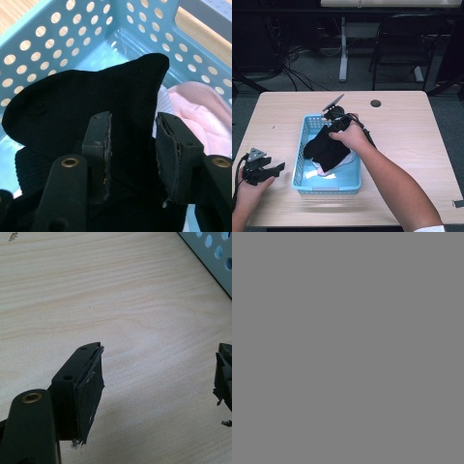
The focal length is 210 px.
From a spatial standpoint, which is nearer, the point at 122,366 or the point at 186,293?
the point at 122,366

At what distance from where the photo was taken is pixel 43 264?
185 millimetres

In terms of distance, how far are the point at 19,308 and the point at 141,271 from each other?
10.0 cm

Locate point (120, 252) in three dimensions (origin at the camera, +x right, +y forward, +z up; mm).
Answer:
(4, 192, 87)

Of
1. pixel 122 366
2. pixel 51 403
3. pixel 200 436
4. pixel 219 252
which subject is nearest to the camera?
pixel 51 403

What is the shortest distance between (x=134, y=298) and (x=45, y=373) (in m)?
0.08

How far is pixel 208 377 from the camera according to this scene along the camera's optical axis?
128 mm

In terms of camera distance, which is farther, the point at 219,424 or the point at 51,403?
the point at 219,424

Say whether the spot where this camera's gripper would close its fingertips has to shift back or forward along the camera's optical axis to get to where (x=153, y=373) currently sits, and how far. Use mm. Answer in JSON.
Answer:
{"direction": "forward", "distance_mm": 19}

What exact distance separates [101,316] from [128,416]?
73mm

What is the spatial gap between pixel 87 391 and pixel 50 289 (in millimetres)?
115

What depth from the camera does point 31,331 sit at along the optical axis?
15.0cm

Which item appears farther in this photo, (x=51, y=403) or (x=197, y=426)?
(x=197, y=426)

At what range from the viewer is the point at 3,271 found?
181mm

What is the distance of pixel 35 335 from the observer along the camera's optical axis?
0.15 meters

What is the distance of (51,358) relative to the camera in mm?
139

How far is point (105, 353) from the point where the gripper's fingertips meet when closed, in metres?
0.04

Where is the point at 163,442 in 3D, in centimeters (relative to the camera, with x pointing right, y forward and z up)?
(2.6, 11.0, -5.1)

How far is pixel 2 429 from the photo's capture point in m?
0.07

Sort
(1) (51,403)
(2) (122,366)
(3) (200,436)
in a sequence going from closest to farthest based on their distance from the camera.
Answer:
1. (1) (51,403)
2. (3) (200,436)
3. (2) (122,366)

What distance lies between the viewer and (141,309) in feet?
0.52

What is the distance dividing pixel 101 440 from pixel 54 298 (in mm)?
108

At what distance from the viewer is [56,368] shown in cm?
13.5

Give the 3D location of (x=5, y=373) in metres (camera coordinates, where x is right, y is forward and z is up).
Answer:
(-0.066, 0.135, -0.015)

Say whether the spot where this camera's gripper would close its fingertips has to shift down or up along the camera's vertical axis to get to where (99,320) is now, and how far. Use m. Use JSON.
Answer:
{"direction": "up", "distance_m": 0.027}

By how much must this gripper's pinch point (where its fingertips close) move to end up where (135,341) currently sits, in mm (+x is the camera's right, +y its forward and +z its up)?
(-10, 32, 12)

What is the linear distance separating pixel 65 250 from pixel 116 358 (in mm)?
118
